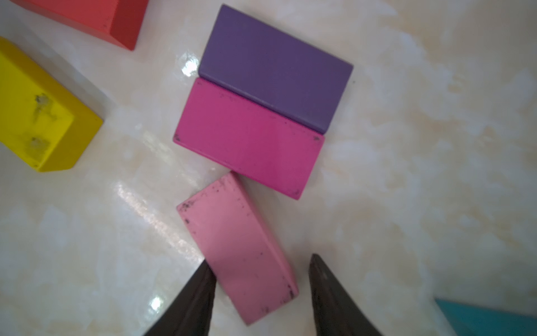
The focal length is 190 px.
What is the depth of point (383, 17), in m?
0.091
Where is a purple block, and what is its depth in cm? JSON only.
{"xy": [276, 67], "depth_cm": 7.9}
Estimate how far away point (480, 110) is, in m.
0.093
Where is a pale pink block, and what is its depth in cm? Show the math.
Location: (235, 241)
Edges: (203, 189), (276, 308)
Size in the image = √((276 − 203)² + (308 − 189)²) = 140 px
True size ≈ 6.0 cm
Distance from the camera = focal length × true size ÷ size in the image = 190 × 6.0 ÷ 140 = 8.1 cm
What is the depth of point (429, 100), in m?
0.093
